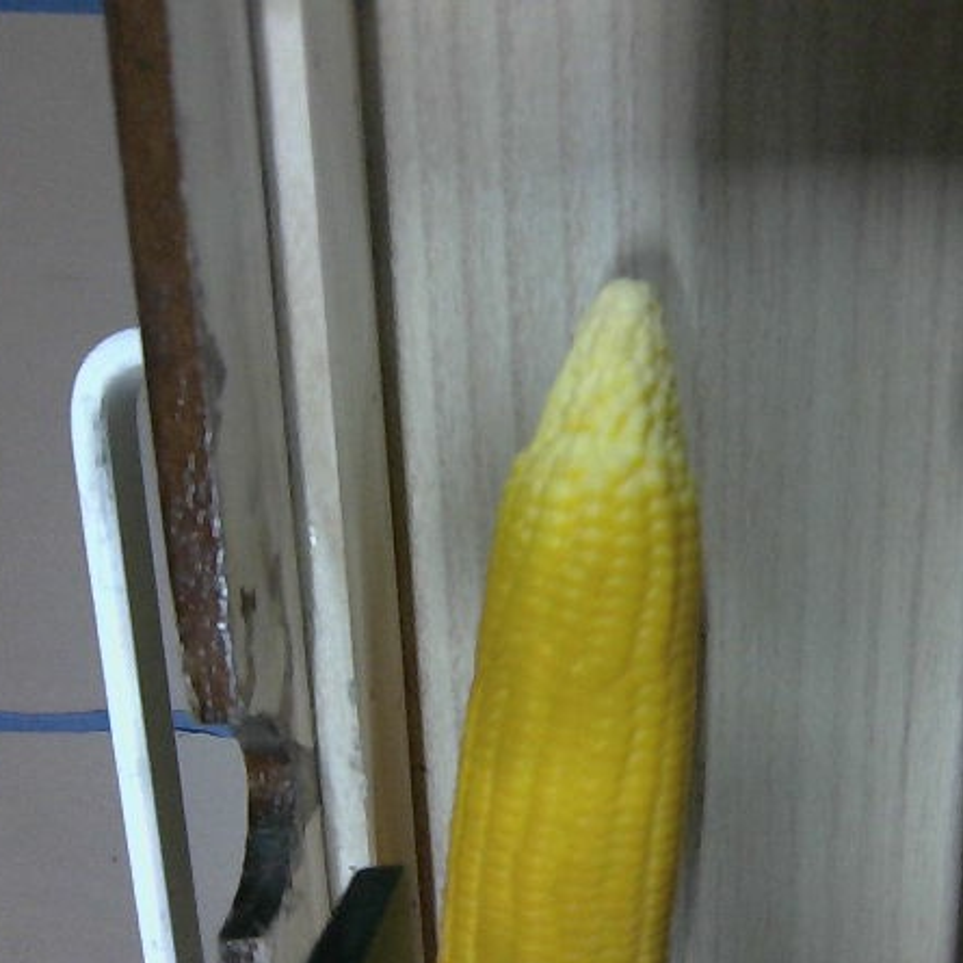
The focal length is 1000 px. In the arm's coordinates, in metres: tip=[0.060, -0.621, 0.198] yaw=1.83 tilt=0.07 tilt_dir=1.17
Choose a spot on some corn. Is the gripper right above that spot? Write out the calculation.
Corn: pixel (585, 717)
Where the gripper would land: (681, 774)
Gap right in the picture ≈ -0.018 m
Gap up in the picture ≈ 0.016 m
Picture right, in the arm's axes = (cos(yaw), sin(yaw)) = (cos(1.83), sin(1.83)) = (-0.256, 0.967)
Picture up, in the arm's axes = (-sin(yaw), cos(yaw)) = (-0.967, -0.256)
Move = gap right · picture right + gap up · picture up = -0.018 · (-0.256, 0.967) + 0.016 · (-0.967, -0.256) = (-0.011, -0.022) m
New position = tip + move = (0.060, -0.621) + (-0.011, -0.022) = (0.049, -0.643) m
Distance to move = √((-0.011)² + (-0.022)²) = 0.025 m
Lined up (within 0.02 m)? 0.025 ≥ 0.02, so no
